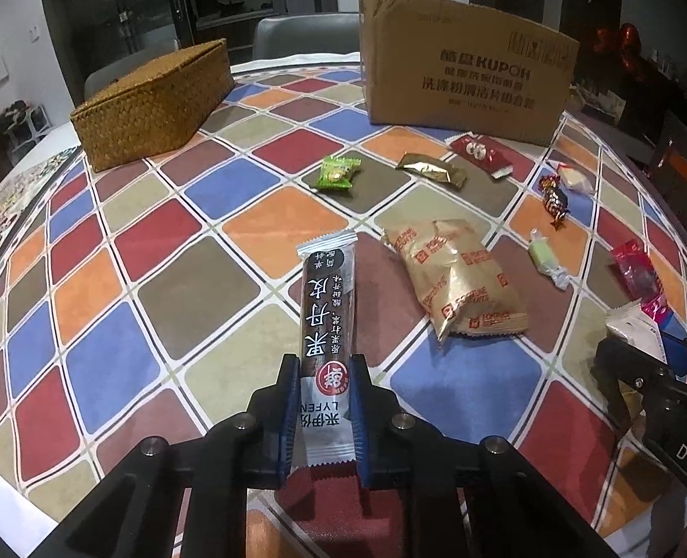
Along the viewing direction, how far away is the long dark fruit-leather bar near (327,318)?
about 5.0 inches
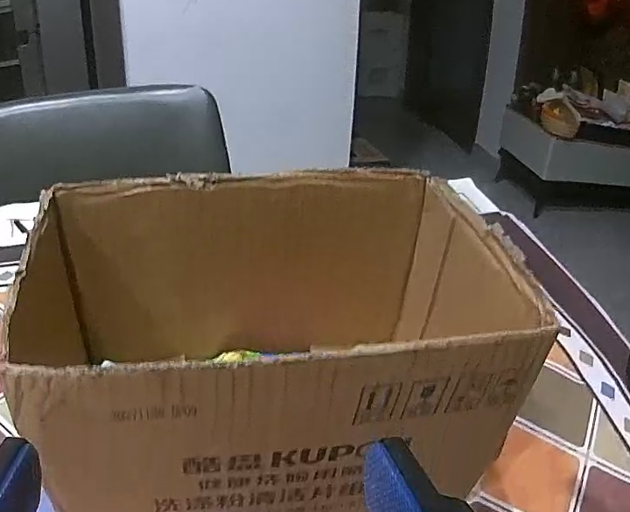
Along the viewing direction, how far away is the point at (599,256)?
about 82.0 inches
